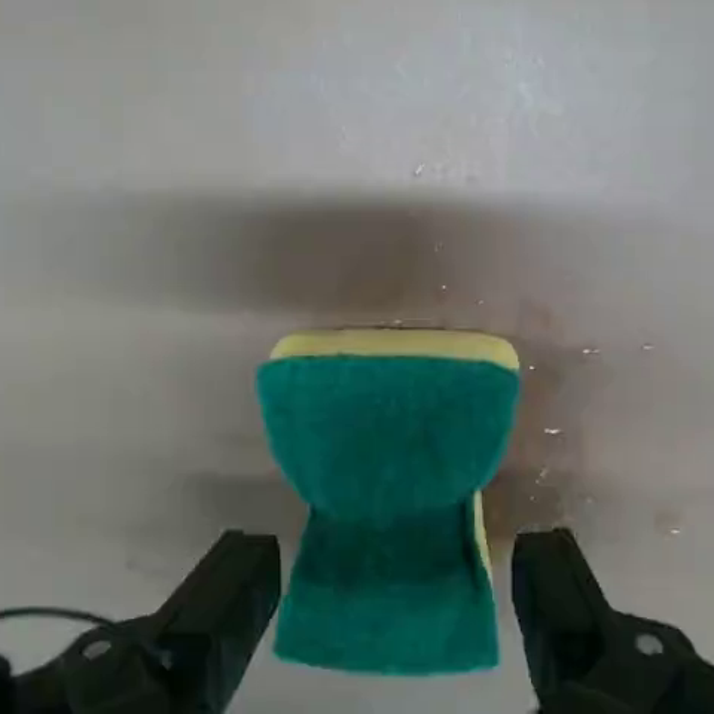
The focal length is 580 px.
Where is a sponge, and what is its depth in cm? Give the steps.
Pixel: (386, 500)
Edges: (388, 329), (388, 674)
Span in pixels = 674 - 329 = 345 px
Real span ~ 10.2 cm
Distance from the camera = focal length * real span / span in pixels = 580 * 10.2 / 345 = 17.1 cm
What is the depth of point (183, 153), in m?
0.159
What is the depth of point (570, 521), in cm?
19.6
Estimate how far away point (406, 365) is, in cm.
14.5
